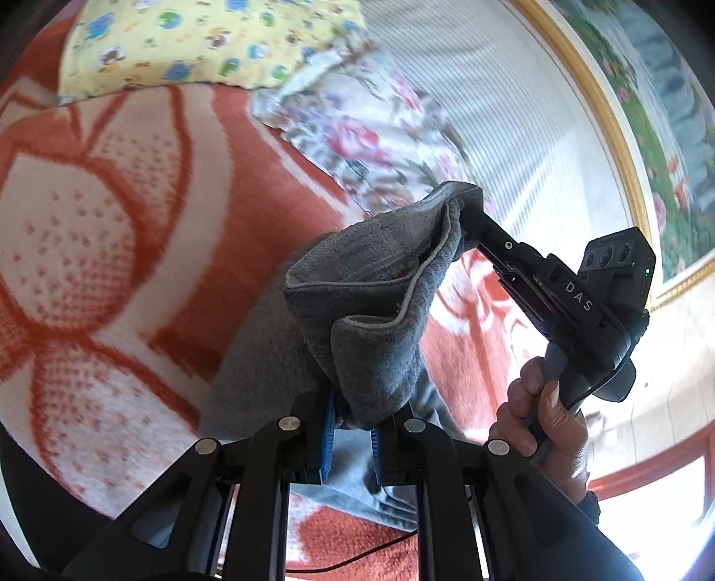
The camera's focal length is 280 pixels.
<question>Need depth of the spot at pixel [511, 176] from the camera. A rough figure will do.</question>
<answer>48 cm</answer>
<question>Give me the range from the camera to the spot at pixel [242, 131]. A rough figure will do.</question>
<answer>29 cm</answer>
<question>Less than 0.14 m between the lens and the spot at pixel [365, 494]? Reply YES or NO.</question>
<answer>NO</answer>
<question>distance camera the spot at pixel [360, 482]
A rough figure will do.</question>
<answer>25 cm</answer>
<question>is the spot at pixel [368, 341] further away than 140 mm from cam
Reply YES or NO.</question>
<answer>NO</answer>
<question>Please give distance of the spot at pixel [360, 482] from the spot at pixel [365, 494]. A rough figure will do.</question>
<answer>2 cm</answer>
